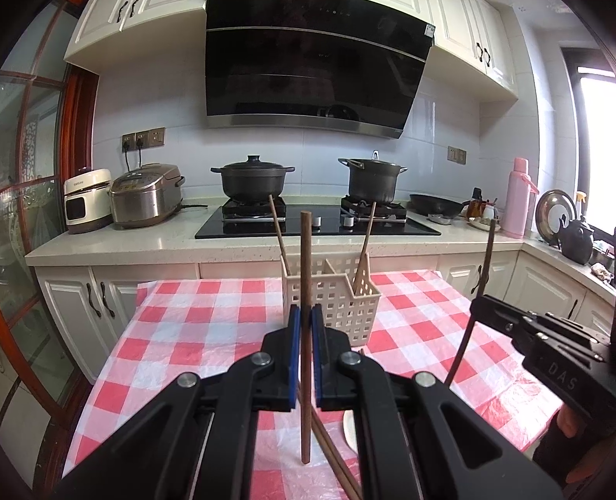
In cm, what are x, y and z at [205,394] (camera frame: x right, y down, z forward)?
(-3.1, 4.4, 5.9)

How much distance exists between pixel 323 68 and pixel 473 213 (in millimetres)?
1002

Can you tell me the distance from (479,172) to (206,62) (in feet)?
5.545

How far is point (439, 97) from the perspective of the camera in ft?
3.510

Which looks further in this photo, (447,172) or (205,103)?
(447,172)

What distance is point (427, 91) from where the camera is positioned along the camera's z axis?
1047mm

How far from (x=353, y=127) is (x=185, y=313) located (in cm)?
99.2

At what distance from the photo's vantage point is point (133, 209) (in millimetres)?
653

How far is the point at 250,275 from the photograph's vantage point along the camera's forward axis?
60.8cm

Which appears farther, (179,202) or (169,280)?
(179,202)

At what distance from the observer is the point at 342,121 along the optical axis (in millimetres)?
956

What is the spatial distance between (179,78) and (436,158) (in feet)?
4.793

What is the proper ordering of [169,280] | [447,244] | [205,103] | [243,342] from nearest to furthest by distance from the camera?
[243,342]
[169,280]
[447,244]
[205,103]

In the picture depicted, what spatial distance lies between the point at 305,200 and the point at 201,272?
66.7 cm

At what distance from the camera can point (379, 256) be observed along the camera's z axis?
0.643m

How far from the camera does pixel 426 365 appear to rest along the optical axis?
0.332 metres

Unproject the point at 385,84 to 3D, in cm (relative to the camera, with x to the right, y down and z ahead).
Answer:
(33.3, -71.2, 81.4)

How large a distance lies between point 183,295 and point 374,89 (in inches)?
40.96

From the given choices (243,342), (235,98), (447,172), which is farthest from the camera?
(447,172)

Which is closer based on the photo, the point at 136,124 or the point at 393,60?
the point at 393,60

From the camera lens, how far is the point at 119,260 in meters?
0.503

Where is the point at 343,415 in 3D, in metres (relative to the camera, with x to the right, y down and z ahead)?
(0.047, 0.215, 0.256)

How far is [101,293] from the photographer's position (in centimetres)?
53.4
